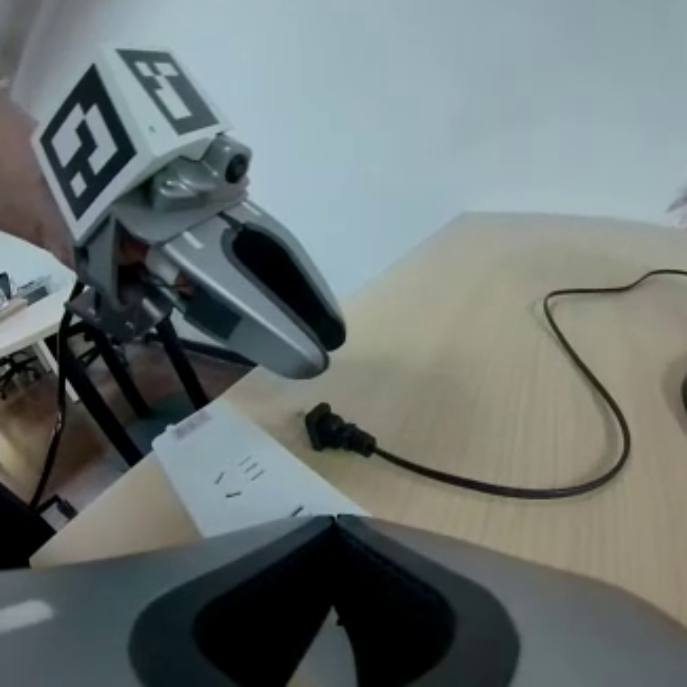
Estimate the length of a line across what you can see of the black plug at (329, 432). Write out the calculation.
Actual size: about 4.3 cm
Edges: (305, 415), (363, 457)
Size in the image = sqrt((363 - 305)^2 + (457 - 415)^2) = 72 px
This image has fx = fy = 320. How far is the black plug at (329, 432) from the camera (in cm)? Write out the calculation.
Distance = focal length * actual size / size in the image = 320 * 4.3 / 72 = 19.1 cm
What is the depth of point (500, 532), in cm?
12.8
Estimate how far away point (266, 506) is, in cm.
12.8
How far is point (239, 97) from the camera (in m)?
0.873
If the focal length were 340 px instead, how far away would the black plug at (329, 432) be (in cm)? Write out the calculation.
Distance = focal length * actual size / size in the image = 340 * 4.3 / 72 = 20.3 cm
